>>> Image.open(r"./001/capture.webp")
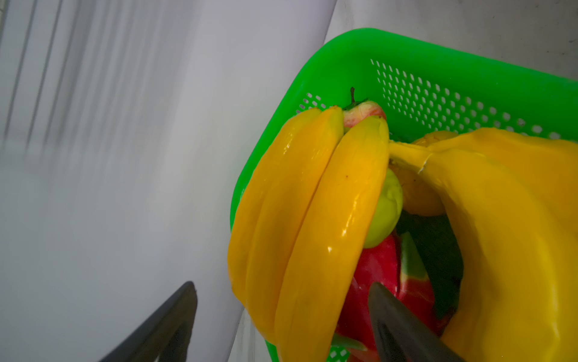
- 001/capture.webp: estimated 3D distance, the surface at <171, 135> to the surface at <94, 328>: 26 centimeters.
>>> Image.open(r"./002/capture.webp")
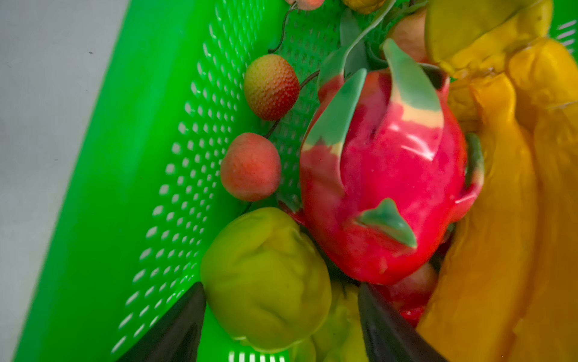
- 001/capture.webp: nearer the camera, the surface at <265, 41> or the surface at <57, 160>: The surface at <57, 160>.
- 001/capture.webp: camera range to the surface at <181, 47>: 25 centimeters.
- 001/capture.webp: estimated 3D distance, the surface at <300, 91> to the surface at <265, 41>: 13 centimeters.
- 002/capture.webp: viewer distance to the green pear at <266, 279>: 9 centimeters.
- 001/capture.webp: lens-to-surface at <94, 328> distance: 26 centimeters.
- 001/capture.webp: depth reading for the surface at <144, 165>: 26 centimeters.
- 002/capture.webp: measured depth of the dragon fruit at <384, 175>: 8 centimeters.
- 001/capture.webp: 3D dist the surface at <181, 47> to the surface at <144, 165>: 14 centimeters.
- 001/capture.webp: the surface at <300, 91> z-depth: 24 centimeters.
